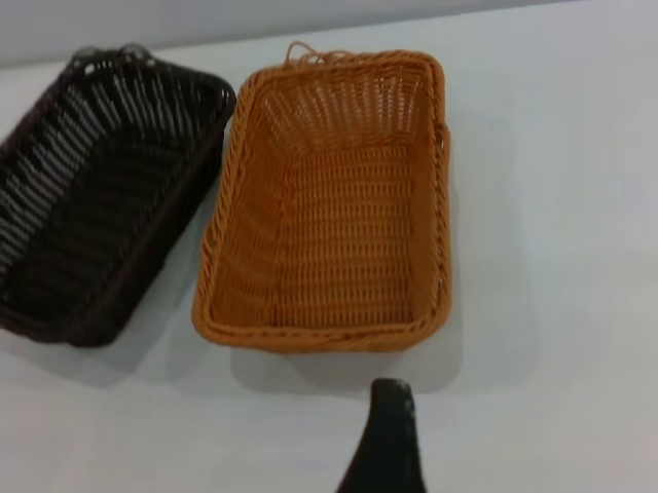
The extra depth of the spot at pixel <206, 54> over the spot at pixel <248, 364> is 26 cm.
The extra depth of the spot at pixel <172, 44> over the spot at pixel <309, 414> is 34 cm.
The straight-line distance between the spot at pixel <233, 416> and the spot at pixel <248, 364> is 5 cm.
The spot at pixel <605, 431> appears at a camera distance of 46 cm.
The camera sees the spot at pixel <233, 416> at a depth of 52 cm.
